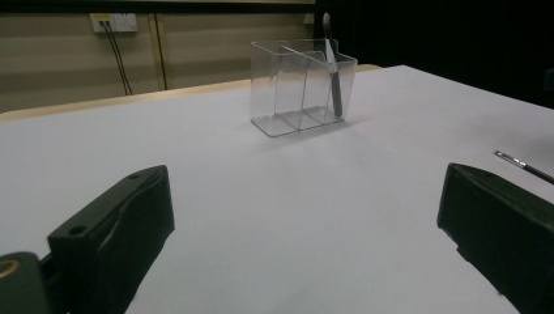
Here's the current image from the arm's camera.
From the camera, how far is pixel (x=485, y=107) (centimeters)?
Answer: 48.9 cm.
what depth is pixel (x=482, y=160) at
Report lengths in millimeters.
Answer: 340 mm.
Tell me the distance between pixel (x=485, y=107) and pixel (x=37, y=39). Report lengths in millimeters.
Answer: 1479 mm.
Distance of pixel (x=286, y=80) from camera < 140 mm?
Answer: No.
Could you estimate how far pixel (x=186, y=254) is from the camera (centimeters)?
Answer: 19.9 cm.
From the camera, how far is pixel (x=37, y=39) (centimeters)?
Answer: 109.6 cm.
